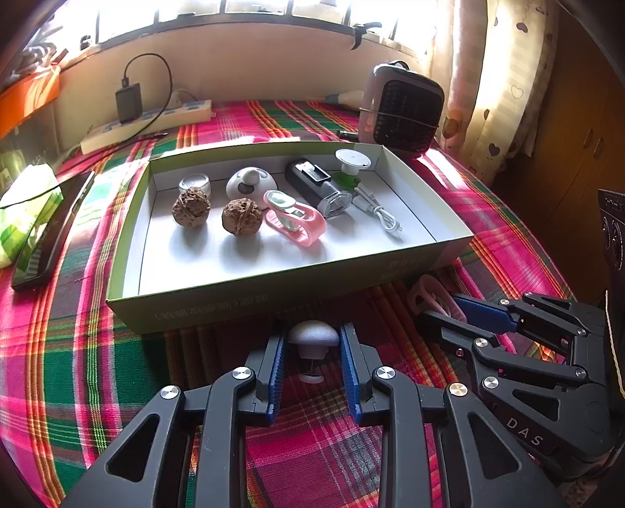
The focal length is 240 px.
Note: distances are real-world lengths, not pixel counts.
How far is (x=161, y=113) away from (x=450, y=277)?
465mm

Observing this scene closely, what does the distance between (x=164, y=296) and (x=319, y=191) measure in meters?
0.14

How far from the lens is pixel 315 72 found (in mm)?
418

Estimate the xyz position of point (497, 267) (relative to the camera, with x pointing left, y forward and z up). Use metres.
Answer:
(-0.193, 0.199, -0.002)

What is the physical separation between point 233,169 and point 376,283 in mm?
160

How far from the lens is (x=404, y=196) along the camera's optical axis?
22.7 cm

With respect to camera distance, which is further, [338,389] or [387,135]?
[387,135]

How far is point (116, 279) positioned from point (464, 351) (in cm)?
18.3

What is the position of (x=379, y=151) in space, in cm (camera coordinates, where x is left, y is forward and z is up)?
(-7.5, 24.1, 12.7)

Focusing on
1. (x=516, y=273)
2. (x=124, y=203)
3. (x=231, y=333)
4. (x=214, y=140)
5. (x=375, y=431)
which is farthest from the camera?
(x=214, y=140)

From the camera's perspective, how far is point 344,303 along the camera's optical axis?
0.15 meters

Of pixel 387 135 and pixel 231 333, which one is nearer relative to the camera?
pixel 231 333

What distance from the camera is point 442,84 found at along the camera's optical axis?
376mm

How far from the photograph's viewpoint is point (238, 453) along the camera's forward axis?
4.7 cm

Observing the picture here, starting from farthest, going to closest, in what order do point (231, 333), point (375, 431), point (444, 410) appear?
1. point (231, 333)
2. point (375, 431)
3. point (444, 410)

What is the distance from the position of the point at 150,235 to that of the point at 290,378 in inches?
5.61

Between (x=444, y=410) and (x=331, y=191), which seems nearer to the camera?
(x=444, y=410)

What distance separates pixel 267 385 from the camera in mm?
73

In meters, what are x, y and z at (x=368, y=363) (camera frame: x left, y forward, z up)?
(-0.021, 0.085, -0.037)

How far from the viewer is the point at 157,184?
180 millimetres

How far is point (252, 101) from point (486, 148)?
2.610 feet

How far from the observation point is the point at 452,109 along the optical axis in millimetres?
362

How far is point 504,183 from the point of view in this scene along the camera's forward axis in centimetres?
71.7
